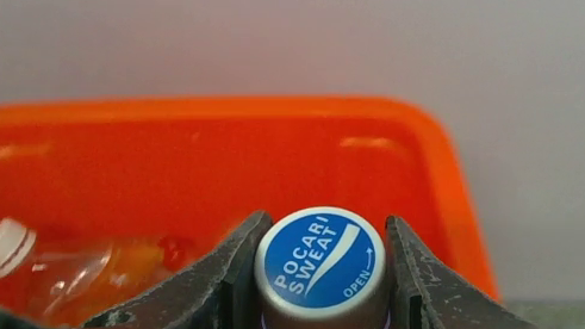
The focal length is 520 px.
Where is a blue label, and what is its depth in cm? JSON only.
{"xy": [331, 244], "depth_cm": 11.7}
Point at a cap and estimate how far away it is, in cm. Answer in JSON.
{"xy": [2, 250], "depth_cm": 29.2}
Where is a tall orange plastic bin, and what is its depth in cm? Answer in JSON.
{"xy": [153, 166], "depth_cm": 32.4}
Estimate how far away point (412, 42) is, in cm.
40.4
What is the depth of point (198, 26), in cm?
39.2
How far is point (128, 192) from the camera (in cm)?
33.4
